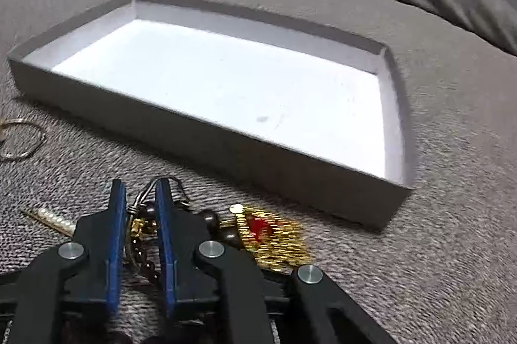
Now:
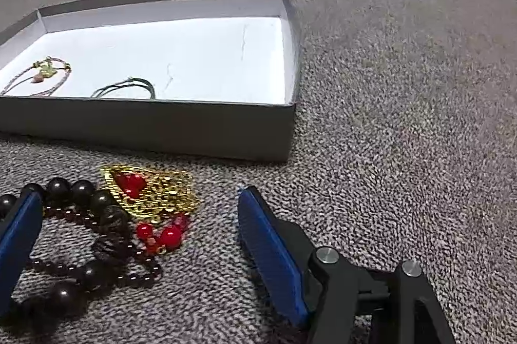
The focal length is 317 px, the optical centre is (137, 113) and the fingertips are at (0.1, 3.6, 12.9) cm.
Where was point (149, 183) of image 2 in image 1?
[275, 232]
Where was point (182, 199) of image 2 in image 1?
[302, 253]
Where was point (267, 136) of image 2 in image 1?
[377, 208]
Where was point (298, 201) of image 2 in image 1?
[387, 271]
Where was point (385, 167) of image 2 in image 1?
[449, 254]
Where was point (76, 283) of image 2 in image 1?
[200, 325]
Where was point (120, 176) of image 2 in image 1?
[252, 219]
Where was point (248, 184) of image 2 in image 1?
[352, 247]
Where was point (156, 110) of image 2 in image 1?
[277, 155]
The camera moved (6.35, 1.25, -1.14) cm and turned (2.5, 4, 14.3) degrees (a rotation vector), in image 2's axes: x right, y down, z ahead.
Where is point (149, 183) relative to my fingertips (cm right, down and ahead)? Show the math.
Same point in image 1: (275, 232)
Lens distortion: too large to triangulate
Depth ≈ 15.3 cm
Right of the camera = (x - centre x) · depth / focal length = (149 - 137) · 15.3 / 317 = 0.6 cm
Down from the camera = (y - centre y) · depth / focal length = (183 - 113) · 15.3 / 317 = 3.4 cm
Offset = (right, down, depth) - fingertips = (0.6, 3.4, 15.3) - (0.1, 3.6, 12.9) = (0.5, -0.2, 2.4) cm
Between the fingers? no
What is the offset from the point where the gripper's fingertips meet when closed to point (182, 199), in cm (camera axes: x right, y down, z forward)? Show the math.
Same point in image 1: (302, 253)
Lens distortion: too large to triangulate
Depth ≈ 14.3 cm
Right of the camera = (x - centre x) · depth / focal length = (182 - 137) · 14.3 / 317 = 2.0 cm
Down from the camera = (y - centre y) · depth / focal length = (199 - 113) · 14.3 / 317 = 3.9 cm
Offset = (right, down, depth) - fingertips = (2.0, 3.9, 14.3) - (0.1, 3.6, 12.9) = (1.9, 0.3, 1.4) cm
Between the fingers? maybe
